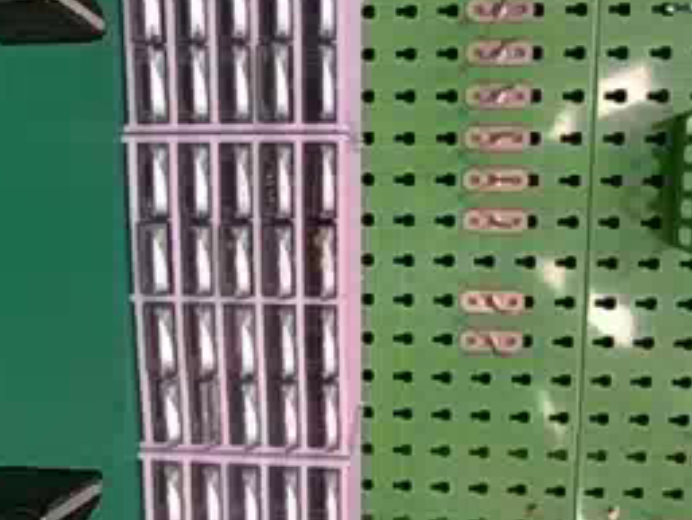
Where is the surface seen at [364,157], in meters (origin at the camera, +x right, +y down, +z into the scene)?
(0.024, -0.125, 0.711)

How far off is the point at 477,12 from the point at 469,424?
1.657ft

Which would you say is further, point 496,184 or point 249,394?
point 496,184

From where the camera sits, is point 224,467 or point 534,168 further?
point 534,168

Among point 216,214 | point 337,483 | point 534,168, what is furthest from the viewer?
point 534,168

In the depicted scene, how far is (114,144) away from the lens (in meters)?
0.578

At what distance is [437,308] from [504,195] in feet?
0.530

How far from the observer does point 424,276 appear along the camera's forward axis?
0.720m

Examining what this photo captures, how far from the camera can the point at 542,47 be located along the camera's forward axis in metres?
0.666

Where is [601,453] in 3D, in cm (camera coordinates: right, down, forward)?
(32.8, 24.9, 72.3)

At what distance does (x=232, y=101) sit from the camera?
578 millimetres

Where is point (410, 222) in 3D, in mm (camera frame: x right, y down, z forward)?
(84, -49, 746)

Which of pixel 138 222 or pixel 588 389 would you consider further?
pixel 588 389

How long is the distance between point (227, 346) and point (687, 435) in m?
0.569

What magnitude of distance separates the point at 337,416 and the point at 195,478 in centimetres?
16.8

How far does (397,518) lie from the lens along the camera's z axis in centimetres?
76.8

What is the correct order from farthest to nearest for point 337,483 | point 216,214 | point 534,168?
point 534,168 → point 337,483 → point 216,214

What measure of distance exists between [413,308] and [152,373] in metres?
0.310

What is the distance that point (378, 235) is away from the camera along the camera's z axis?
72.2 cm

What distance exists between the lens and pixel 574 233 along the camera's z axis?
687 millimetres

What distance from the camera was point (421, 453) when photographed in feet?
2.450

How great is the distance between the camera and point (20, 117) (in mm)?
457

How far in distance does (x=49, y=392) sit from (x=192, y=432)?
169mm
